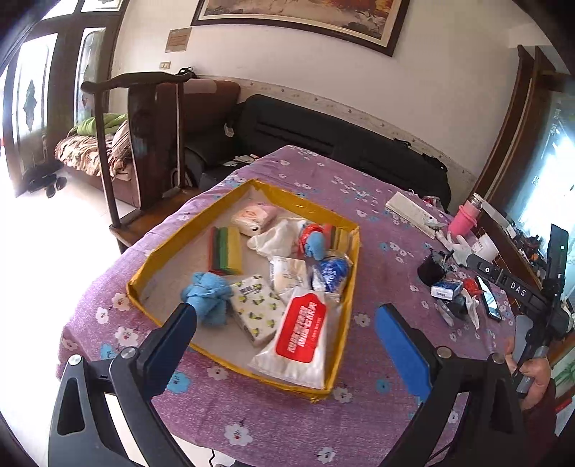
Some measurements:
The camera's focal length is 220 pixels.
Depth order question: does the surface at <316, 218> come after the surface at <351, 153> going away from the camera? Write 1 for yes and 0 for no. 0
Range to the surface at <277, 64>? 1.45 m
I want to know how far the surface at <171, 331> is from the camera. 0.08 m
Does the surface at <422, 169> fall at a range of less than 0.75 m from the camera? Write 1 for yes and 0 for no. 0
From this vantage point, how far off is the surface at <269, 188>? 0.42 m
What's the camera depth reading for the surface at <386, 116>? 1.49 m
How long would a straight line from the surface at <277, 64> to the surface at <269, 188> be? 1.75 m
